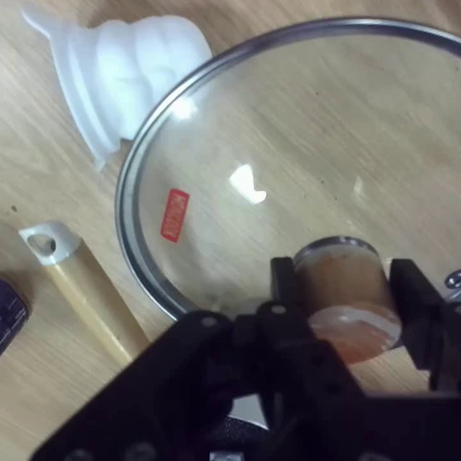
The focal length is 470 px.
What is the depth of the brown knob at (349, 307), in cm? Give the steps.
Real size ≈ 4.5 cm
Edge pixels: (328, 238), (366, 359)
Size in the image = √((366 - 328)² + (359 - 238)²) = 127 px
Distance = focal length × real size / size in the image = 470 × 4.5 / 127 = 16.7 cm
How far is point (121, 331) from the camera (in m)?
0.28
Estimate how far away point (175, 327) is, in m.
0.12
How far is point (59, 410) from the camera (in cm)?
42.9
